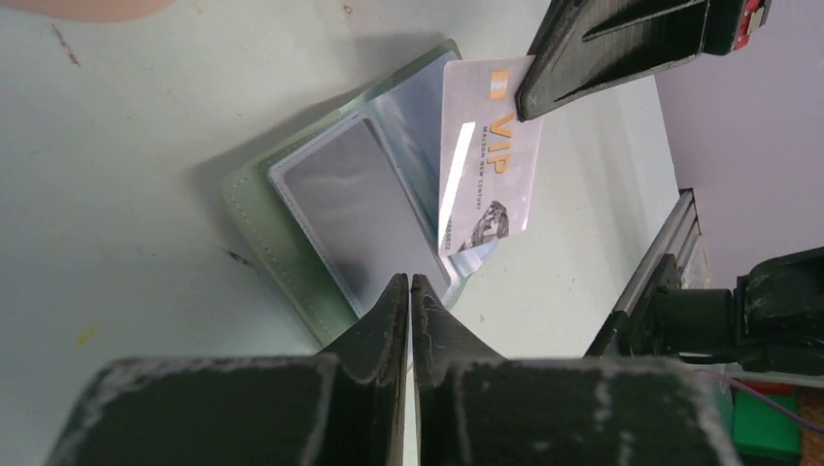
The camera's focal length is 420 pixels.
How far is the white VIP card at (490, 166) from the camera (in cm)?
19.4
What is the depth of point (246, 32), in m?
0.143
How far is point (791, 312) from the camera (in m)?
0.320
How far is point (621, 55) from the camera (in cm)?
17.8
